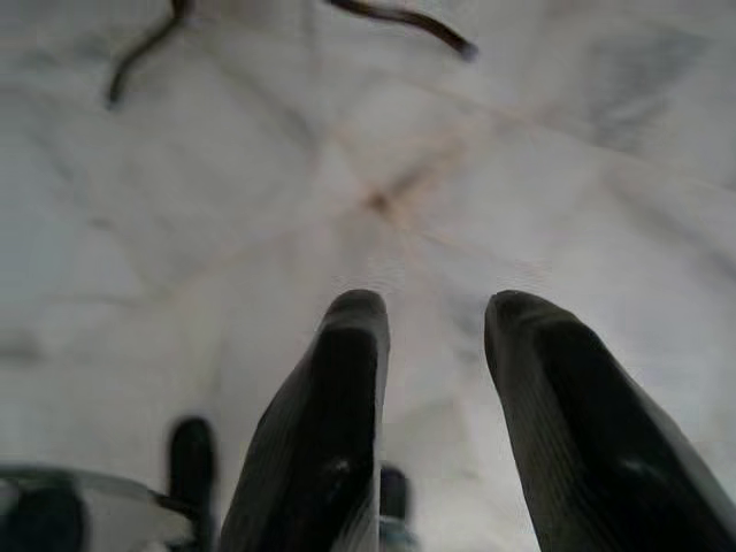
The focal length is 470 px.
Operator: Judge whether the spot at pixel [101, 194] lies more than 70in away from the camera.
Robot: No.
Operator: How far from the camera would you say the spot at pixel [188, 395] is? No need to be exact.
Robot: 28in.
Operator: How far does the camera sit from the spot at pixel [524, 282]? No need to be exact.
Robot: 28in.
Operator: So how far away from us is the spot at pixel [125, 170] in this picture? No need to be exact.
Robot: 33in.
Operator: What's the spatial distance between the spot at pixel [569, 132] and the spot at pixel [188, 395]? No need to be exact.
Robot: 30in.
